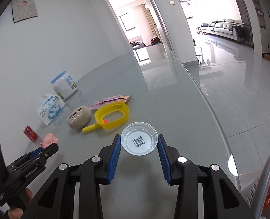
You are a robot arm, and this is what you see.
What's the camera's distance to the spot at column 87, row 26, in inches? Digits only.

49

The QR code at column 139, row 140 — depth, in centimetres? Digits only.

12

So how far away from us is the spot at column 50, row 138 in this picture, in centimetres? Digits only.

17

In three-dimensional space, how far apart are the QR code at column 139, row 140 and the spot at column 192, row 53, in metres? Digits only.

2.28

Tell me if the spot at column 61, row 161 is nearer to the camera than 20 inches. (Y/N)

Y

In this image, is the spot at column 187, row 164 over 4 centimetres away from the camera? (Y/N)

Y

